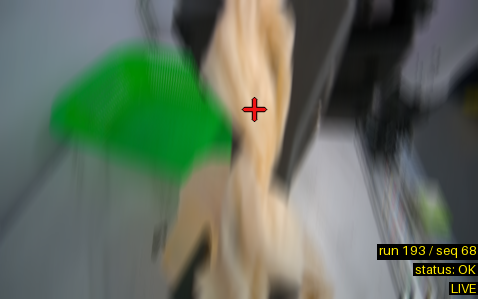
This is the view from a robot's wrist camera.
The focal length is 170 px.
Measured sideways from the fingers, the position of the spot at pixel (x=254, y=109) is 0.2 inches to the right.
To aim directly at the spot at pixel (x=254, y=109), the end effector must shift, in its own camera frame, up.
